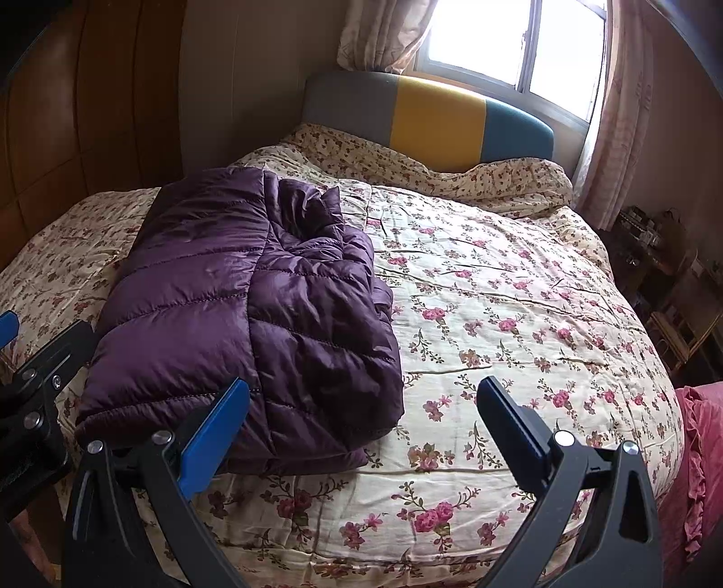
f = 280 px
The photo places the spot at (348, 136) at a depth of 928 mm.
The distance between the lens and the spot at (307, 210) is 242 mm.
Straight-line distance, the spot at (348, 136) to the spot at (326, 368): 1037 mm.
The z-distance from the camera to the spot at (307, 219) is 241 mm.
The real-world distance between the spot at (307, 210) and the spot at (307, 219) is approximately 10 mm.
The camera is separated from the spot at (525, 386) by 242 mm.
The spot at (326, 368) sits 138 mm from the camera.
